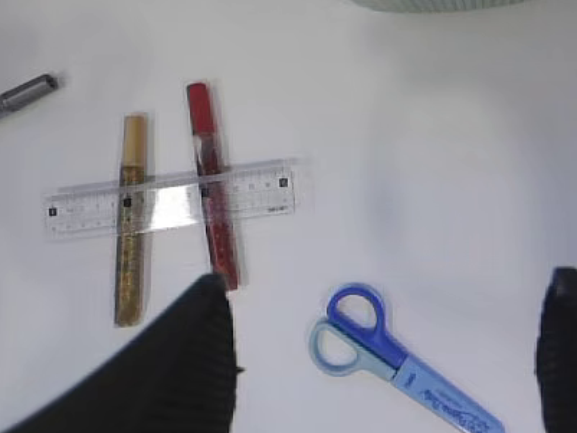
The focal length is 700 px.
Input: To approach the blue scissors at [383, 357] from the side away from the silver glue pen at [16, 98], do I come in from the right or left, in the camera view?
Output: Right.
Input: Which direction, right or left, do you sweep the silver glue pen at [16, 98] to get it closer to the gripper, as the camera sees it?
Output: Right.
